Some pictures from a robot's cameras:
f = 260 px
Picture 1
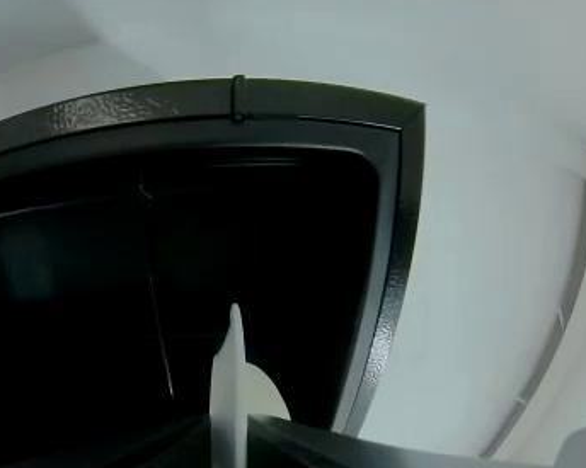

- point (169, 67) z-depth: 47 cm
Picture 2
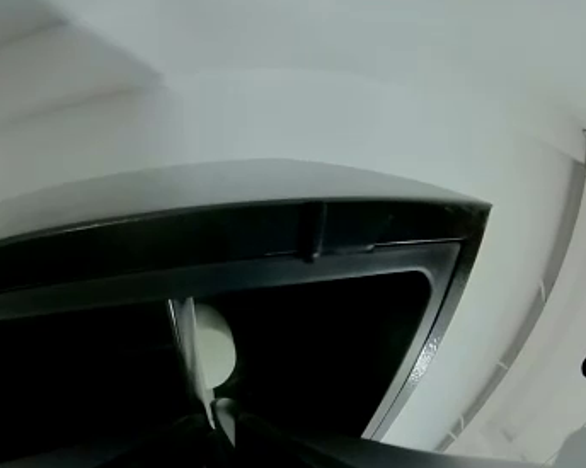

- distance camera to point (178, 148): 47 cm
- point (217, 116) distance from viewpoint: 48 cm
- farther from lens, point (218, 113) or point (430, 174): Point (430, 174)
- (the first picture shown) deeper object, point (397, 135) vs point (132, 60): Point (132, 60)
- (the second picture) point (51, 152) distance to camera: 37 cm
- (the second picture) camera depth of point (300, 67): 50 cm
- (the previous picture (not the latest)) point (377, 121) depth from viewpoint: 14 cm
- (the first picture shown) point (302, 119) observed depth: 13 cm
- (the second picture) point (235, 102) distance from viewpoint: 48 cm
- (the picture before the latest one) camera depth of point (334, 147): 14 cm
